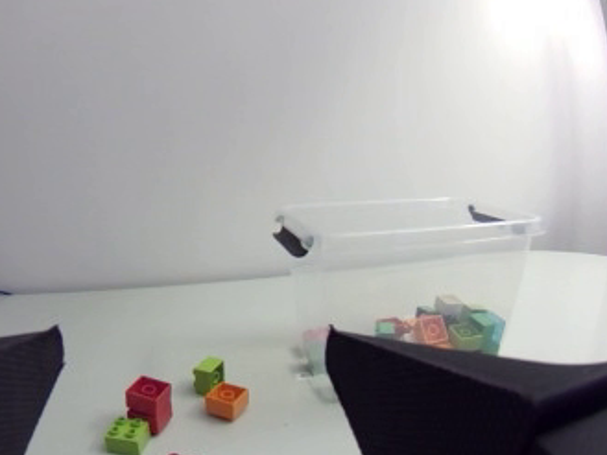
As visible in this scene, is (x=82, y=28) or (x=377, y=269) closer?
(x=377, y=269)

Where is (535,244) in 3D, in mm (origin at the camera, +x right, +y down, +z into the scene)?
(685, 44, 1082)

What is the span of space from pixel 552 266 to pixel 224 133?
0.776m

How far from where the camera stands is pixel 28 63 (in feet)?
2.006

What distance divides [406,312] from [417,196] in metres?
0.573

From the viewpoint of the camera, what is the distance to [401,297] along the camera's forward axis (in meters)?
0.381

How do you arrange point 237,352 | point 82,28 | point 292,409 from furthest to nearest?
point 82,28, point 237,352, point 292,409

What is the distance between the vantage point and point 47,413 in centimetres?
33.3

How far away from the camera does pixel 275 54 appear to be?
0.766 m

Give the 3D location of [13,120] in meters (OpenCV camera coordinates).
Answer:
(-0.524, -0.208, 0.621)

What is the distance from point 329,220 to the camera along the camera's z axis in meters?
0.529

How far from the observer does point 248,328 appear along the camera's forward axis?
0.580m

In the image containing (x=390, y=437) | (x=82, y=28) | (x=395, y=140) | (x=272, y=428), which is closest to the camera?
(x=390, y=437)

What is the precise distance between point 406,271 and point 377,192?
1.716 feet

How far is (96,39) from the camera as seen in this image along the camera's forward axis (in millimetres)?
650

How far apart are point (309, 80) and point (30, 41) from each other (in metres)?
0.548

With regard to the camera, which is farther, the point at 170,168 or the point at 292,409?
the point at 170,168

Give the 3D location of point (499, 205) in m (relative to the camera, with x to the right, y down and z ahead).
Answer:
(0.515, -0.056, 1.005)

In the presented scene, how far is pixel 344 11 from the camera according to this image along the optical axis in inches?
31.34

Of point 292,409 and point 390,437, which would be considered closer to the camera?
point 390,437

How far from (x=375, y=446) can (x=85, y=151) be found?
0.750 metres

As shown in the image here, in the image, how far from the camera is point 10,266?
0.662 m

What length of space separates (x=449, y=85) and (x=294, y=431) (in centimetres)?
82.8
